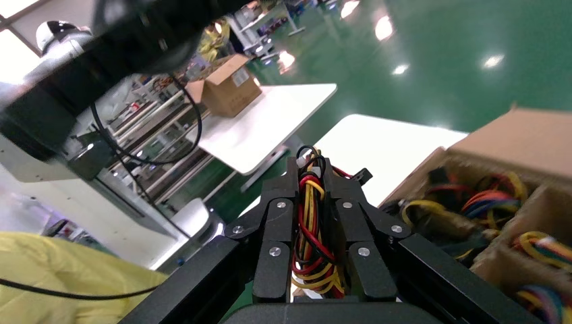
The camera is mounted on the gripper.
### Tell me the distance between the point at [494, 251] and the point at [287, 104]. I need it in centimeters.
127.5

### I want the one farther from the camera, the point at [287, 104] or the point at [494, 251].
point at [287, 104]

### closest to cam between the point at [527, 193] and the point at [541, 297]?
point at [541, 297]

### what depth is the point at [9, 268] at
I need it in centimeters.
84.2

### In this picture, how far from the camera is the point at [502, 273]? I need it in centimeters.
26.4

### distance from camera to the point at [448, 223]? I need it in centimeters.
29.5

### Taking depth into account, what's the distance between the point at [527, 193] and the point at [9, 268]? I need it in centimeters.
120.6

